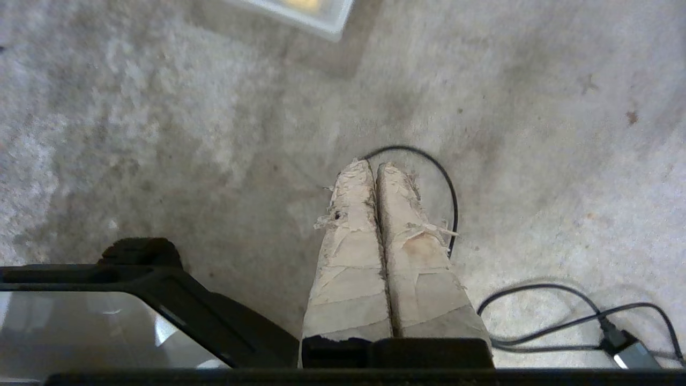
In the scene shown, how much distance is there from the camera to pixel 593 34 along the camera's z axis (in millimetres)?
504

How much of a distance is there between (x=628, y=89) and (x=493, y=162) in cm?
22.5

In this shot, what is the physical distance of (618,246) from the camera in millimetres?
535

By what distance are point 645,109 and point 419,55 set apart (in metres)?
0.35

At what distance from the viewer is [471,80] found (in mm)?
517

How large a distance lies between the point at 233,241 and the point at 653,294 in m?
0.67

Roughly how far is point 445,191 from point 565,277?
23.6 centimetres

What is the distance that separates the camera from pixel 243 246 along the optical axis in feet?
1.83

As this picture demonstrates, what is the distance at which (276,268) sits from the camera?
55.8 cm

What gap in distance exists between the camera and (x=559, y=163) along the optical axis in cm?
52.3

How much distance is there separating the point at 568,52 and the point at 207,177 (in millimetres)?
584

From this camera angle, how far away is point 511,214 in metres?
0.53

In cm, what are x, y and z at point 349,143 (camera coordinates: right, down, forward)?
(0.7, -7.9, 53.4)

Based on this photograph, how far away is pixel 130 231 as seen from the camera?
0.56 metres

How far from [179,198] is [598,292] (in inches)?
27.09

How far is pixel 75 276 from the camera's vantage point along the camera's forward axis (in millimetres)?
328

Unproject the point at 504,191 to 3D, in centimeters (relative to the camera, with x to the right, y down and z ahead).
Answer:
(24.6, -0.7, 52.9)

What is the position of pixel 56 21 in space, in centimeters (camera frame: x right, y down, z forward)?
(-45.3, -27.4, 53.7)
